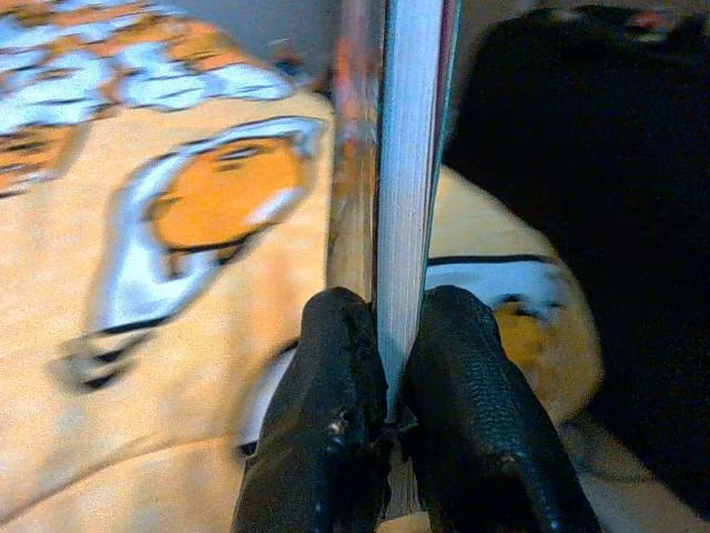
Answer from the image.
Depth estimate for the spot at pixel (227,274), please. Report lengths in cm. Roughly 29.9 centimetres
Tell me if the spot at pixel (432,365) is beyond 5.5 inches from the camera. No
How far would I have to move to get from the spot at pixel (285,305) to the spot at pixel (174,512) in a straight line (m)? Roughly 0.124 metres
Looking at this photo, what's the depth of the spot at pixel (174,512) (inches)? Roughly 9.1 inches
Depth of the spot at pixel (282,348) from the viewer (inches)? Roughly 10.6 inches
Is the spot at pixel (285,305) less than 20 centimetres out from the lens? No
